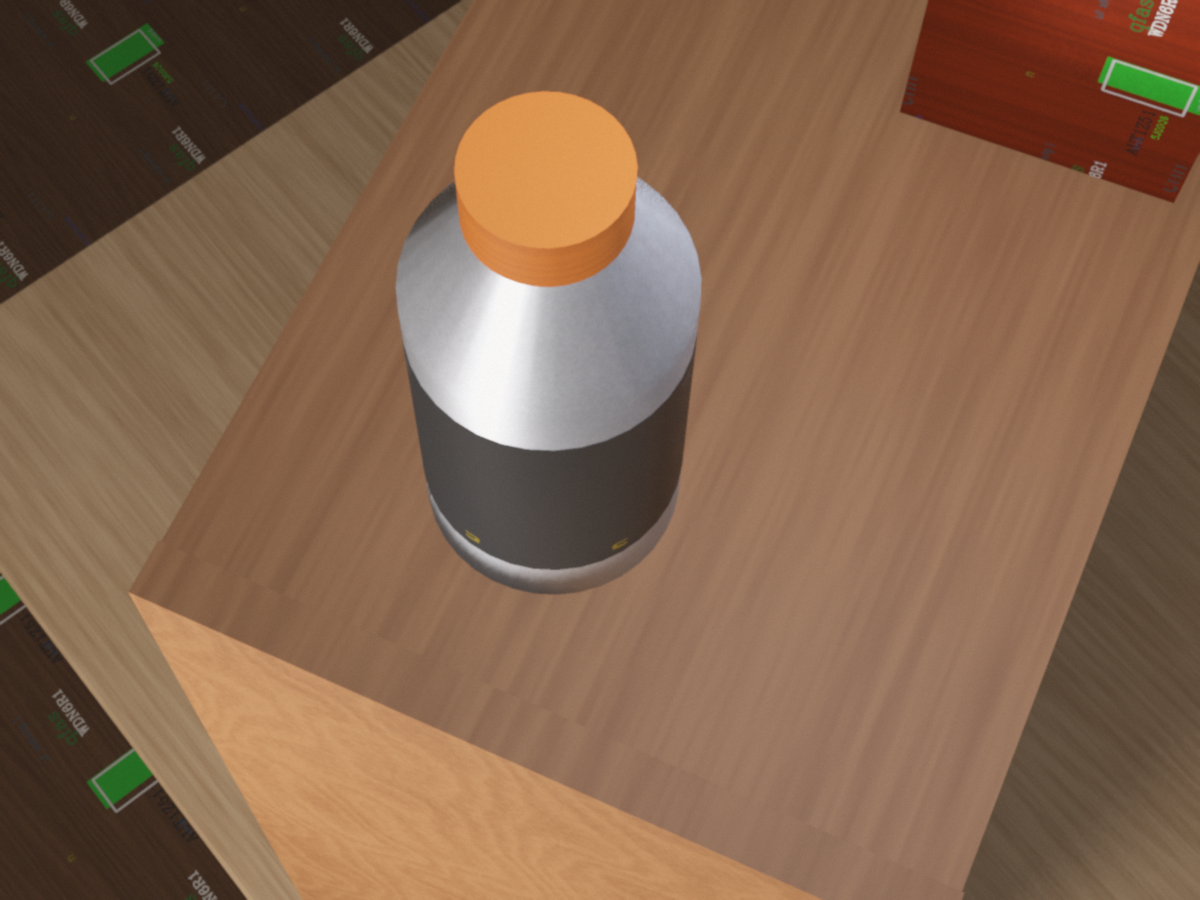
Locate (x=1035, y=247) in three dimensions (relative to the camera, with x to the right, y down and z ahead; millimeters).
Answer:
(101, -47, 480)

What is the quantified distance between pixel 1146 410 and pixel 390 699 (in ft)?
2.516

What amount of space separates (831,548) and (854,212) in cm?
8.5

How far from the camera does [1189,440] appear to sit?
1111 millimetres

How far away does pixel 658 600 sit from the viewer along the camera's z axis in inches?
17.46

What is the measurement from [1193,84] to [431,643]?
202 millimetres

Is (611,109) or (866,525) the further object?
(611,109)

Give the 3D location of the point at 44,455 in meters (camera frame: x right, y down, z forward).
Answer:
(-0.295, 0.003, 1.100)

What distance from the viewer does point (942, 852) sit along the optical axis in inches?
16.60

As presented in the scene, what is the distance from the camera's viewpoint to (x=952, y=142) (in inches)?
19.35

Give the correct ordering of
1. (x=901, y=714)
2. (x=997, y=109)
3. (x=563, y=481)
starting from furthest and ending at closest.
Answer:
(x=997, y=109), (x=901, y=714), (x=563, y=481)

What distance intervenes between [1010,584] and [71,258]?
811mm

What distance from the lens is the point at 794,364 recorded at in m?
0.467

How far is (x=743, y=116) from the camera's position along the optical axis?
0.494 metres

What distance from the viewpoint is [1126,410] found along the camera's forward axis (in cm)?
46.3

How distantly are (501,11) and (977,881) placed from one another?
0.633 metres

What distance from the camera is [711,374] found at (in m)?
0.466

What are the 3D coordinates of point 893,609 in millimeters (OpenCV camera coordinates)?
(63, 34, 443)

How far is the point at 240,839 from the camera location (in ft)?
3.336

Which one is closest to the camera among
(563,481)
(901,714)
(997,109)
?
(563,481)

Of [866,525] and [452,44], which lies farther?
[452,44]

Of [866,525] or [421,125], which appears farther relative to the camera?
[421,125]

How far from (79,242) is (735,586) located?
1.892 meters
